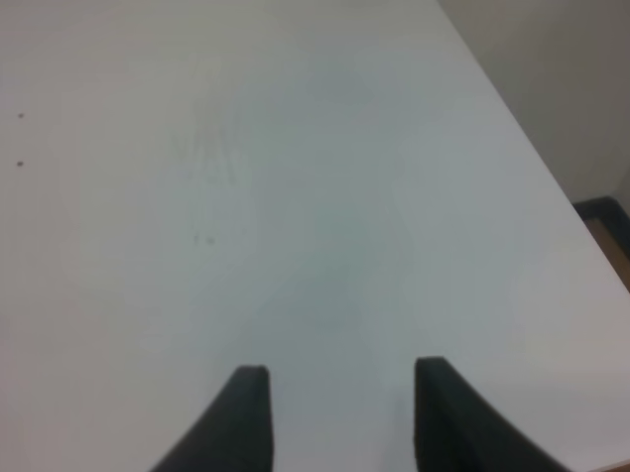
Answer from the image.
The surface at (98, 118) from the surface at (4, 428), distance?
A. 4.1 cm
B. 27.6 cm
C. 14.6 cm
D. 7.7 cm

B

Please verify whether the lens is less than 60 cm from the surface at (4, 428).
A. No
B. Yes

B

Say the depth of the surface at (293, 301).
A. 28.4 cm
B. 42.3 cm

B

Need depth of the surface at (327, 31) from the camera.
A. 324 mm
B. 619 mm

B

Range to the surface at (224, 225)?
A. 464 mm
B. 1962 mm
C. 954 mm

A

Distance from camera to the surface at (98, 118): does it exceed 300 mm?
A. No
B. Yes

B

